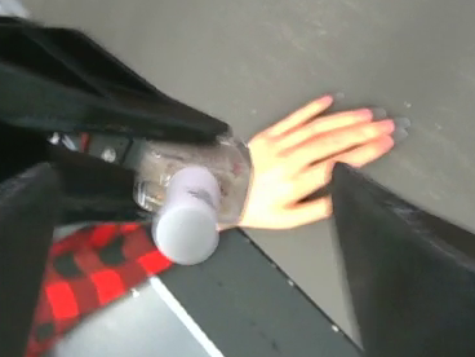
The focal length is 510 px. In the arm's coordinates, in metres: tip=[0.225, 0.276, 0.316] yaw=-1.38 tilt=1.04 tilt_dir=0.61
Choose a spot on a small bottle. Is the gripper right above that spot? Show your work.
Small bottle: at (195, 185)
Going straight down, the gripper lands at: (195, 173)
Gap right in the image ≈ 0.009 m
Gap up in the image ≈ -0.002 m
Image right, in the arm's axes = (cos(yaw), sin(yaw)) = (cos(-1.38), sin(-1.38)) = (0.190, -0.982)
Image up, in the arm's axes = (-sin(yaw), cos(yaw)) = (0.982, 0.190)
Move = gap right × image right + gap up × image up = 0.009 × (0.190, -0.982) + (-0.002) × (0.982, 0.190) = (0.000, -0.009) m
Goal = tip + move = (0.225, 0.276) + (0.000, -0.009) = (0.225, 0.267) m
Length of the move = √(0.000² + (-0.009)²) = 0.009 m
Lined up (within 0.02 m)? 0.009 < 0.02, so yes
